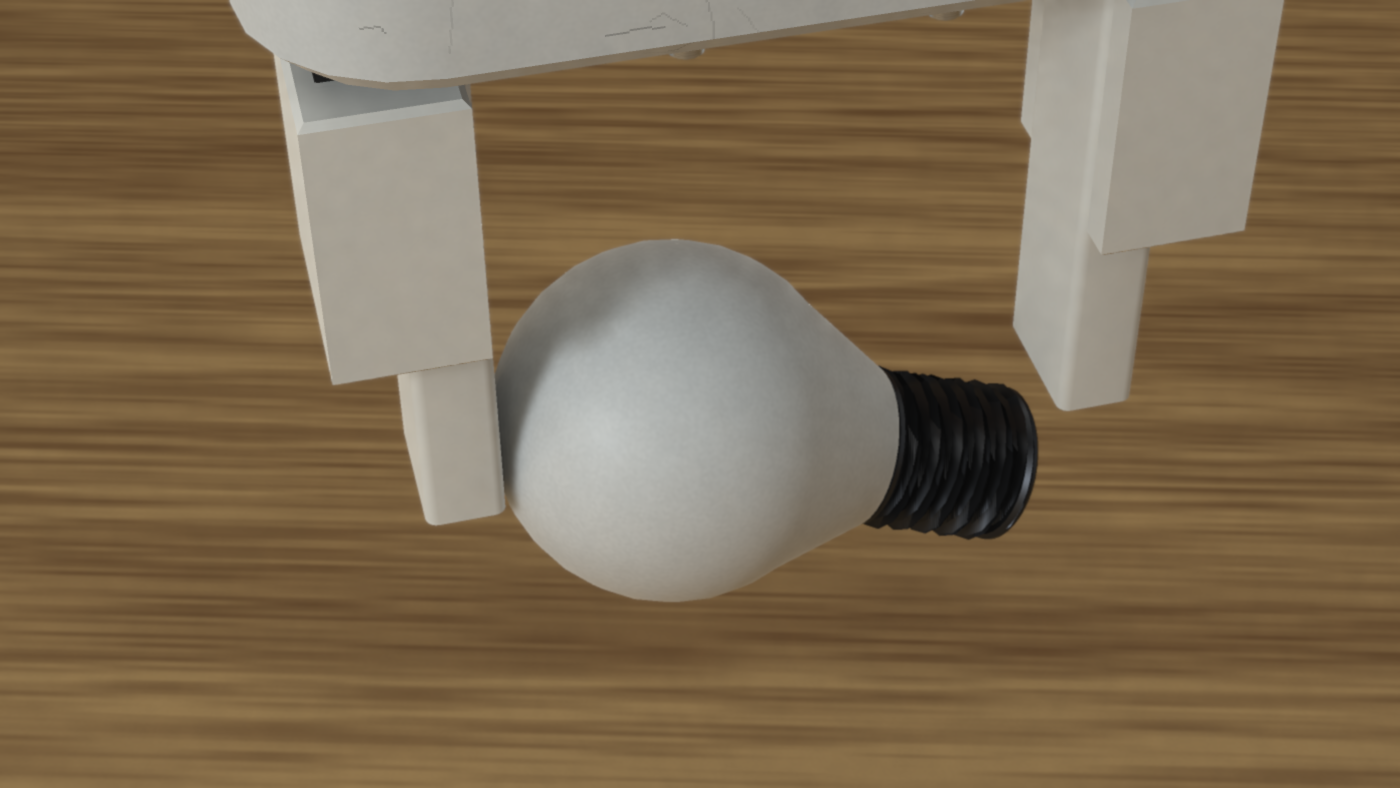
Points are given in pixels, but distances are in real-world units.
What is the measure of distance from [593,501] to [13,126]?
0.380 meters

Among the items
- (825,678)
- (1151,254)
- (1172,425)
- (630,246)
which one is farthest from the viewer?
(1151,254)

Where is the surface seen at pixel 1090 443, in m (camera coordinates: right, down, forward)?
(0.086, 0.011, 0.552)

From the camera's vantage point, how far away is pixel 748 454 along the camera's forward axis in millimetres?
355

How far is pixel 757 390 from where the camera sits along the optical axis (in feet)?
1.168

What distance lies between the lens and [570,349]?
359mm

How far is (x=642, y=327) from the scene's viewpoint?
0.356 meters

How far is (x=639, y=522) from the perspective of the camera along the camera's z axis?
357mm

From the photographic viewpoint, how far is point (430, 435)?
35.4 cm

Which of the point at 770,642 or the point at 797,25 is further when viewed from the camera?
the point at 770,642

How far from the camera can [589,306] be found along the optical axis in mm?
361

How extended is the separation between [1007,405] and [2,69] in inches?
16.31

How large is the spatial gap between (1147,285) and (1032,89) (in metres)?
0.248

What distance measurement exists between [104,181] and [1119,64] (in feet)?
1.260

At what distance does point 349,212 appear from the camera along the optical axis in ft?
1.047

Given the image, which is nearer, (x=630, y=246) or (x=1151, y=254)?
(x=630, y=246)

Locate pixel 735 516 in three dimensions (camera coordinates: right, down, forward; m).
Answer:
(0.005, 0.018, 0.358)
